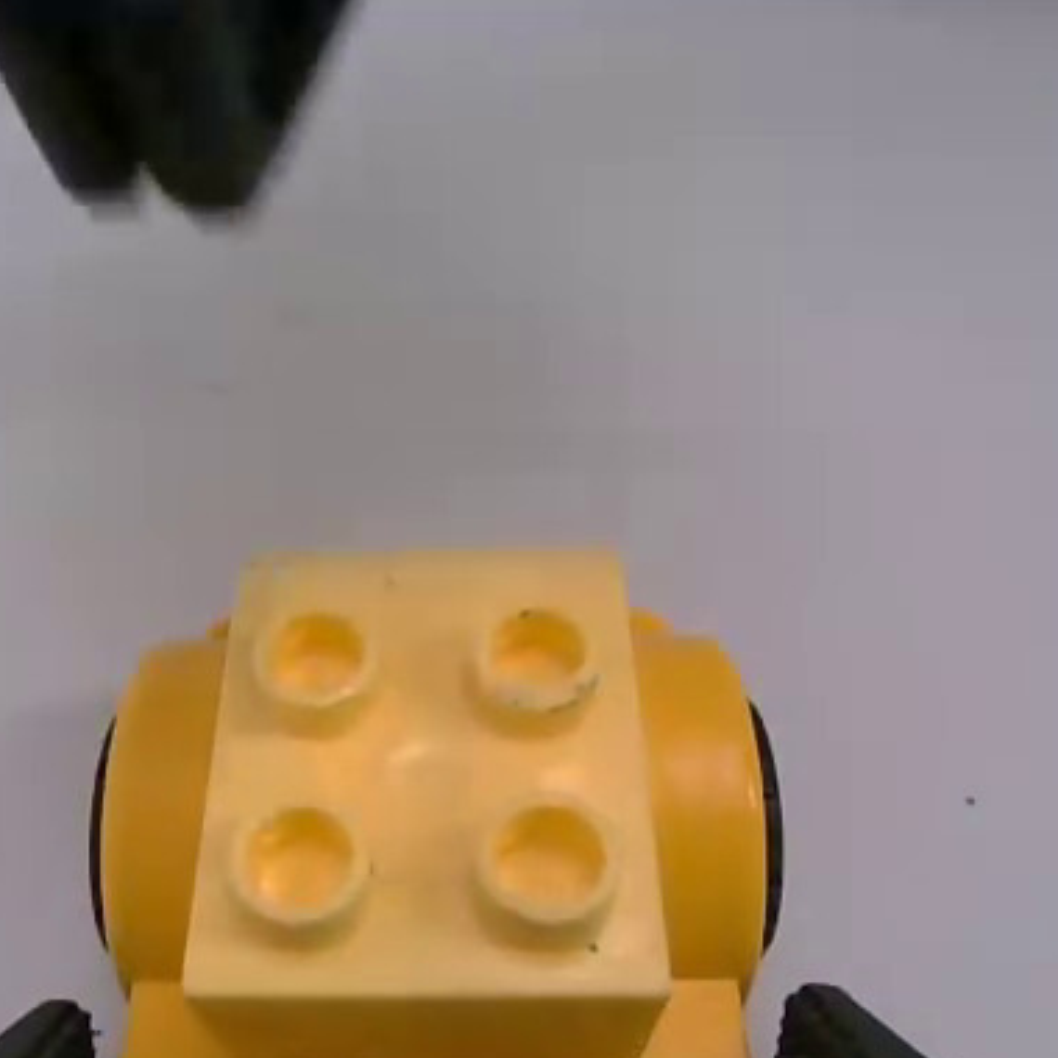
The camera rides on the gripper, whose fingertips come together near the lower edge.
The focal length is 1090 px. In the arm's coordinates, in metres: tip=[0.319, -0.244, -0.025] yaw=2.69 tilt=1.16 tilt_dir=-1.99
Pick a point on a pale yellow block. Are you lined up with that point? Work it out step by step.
Pale yellow block: at (430, 778)
Where the gripper would land if lowered straight down: (436, 1056)
Gap right in the image ≈ 0.001 m
Gap up in the image ≈ 0.011 m
Image right, in the arm's axes = (cos(yaw), sin(yaw)) = (cos(2.69), sin(2.69)) = (-0.900, 0.436)
Image up, in the arm's axes = (-sin(yaw), cos(yaw)) = (-0.436, -0.900)
Move = gap right × image right + gap up × image up = 0.001 × (-0.900, 0.436) + 0.011 × (-0.436, -0.900) = (-0.006, -0.009) m
New position = tip + move = (0.319, -0.244) + (-0.006, -0.009) = (0.313, -0.253) m
Length of the move = √((-0.006)² + (-0.009)²) = 0.011 m
Lined up (within 0.02 m)? 0.011 < 0.02, so yes
